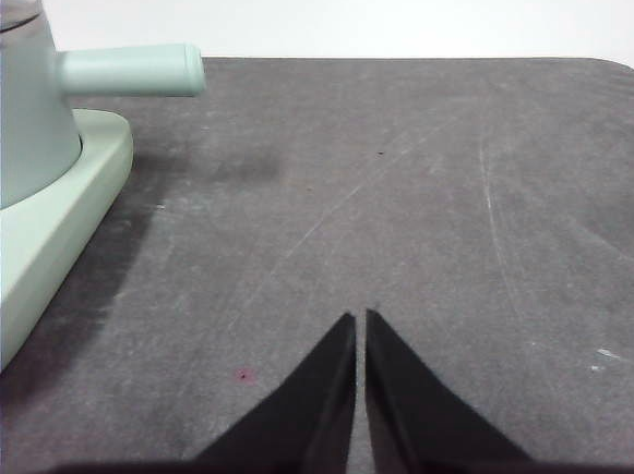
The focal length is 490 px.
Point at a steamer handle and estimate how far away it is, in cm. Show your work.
Position in the image: (132, 68)
Edge pixels: (132, 47), (132, 95)
Span in pixels = 95 - 47 = 48 px
Real span ≈ 2.8 cm
Distance from the camera = focal length × real span / span in pixels = 490 × 2.8 / 48 = 28.6 cm
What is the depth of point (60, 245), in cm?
26.0
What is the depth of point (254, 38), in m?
0.67
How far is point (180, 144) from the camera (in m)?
0.46
